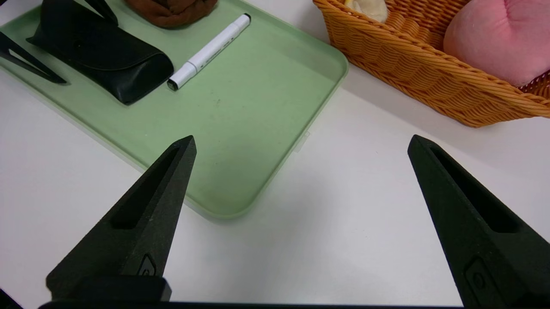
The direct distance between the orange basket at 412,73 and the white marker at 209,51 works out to twenty-four centimetres.
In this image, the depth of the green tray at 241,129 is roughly thirty-two centimetres.
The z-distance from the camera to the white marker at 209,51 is thirty-four centimetres.
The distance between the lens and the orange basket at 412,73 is thirty-two centimetres.
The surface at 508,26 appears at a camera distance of thirty centimetres.
